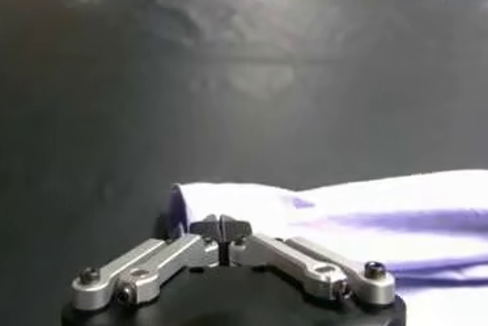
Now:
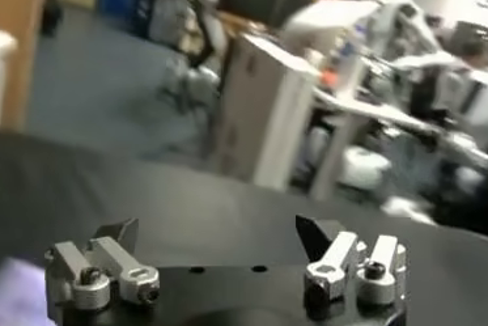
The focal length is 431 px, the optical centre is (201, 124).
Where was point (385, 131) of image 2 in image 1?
out of view
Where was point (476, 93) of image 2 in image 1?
out of view
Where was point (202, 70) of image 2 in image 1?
out of view
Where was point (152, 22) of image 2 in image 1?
out of view
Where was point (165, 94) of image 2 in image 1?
out of view
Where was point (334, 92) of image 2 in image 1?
out of view
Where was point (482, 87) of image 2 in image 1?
out of view
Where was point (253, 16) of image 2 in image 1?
out of view
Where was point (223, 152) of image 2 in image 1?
out of view
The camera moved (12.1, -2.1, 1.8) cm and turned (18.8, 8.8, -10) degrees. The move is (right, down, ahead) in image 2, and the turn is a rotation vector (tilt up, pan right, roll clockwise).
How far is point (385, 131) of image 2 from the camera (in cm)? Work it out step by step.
In image 1: out of view, so can't triangulate
Depth ≈ 225.6 cm
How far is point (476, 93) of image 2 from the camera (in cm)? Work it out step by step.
In image 1: out of view, so can't triangulate
Depth ≈ 188.4 cm
